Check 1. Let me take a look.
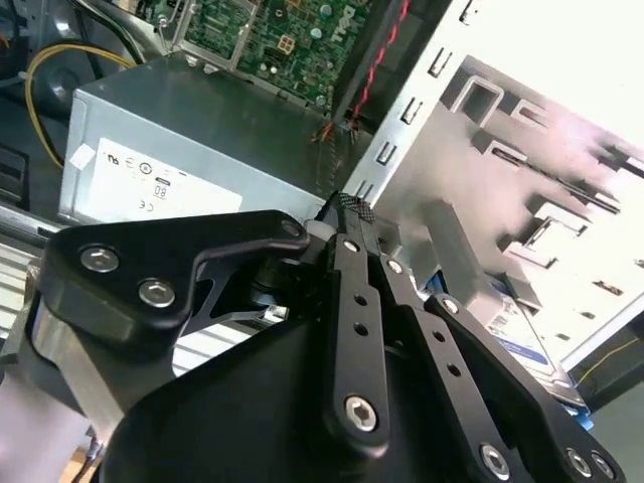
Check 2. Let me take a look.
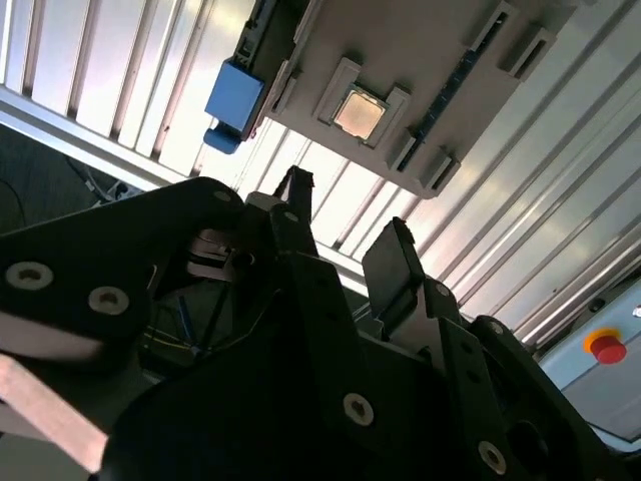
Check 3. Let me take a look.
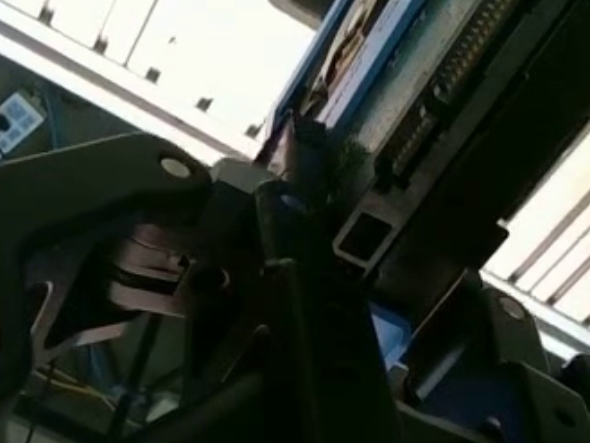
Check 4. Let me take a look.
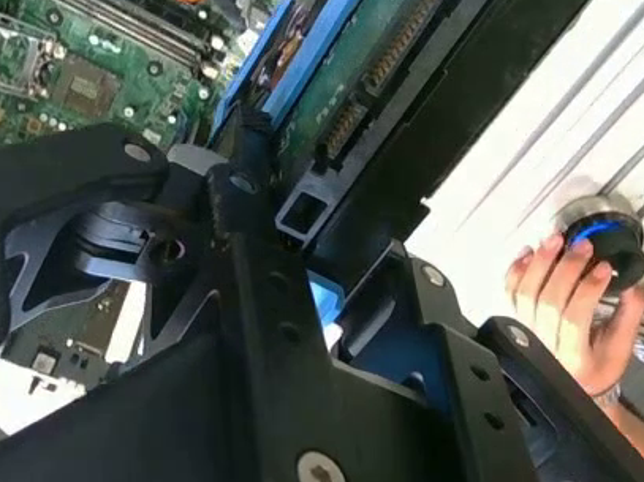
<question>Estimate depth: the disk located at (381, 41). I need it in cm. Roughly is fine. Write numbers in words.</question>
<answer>Twelve centimetres</answer>
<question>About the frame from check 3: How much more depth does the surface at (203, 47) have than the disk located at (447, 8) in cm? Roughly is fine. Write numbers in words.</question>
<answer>Thirty-seven centimetres</answer>
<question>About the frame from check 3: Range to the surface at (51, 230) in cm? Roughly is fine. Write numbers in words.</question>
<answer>Nine centimetres</answer>
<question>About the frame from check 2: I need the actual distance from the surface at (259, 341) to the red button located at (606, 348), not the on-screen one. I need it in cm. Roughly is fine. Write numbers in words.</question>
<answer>Forty-five centimetres</answer>
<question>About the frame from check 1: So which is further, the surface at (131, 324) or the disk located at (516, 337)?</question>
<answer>The disk located at (516, 337)</answer>
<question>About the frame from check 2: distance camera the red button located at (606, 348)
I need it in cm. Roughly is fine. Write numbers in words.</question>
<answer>Forty centimetres</answer>
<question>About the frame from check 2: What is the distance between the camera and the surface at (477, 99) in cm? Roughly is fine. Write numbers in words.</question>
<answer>Thirty-three centimetres</answer>
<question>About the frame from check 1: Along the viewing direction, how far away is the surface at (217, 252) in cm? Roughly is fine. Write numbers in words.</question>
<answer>Nine centimetres</answer>
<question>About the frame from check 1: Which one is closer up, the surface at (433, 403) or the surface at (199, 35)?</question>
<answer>The surface at (433, 403)</answer>
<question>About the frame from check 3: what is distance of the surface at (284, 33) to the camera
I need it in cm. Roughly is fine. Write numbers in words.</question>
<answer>Forty-eight centimetres</answer>
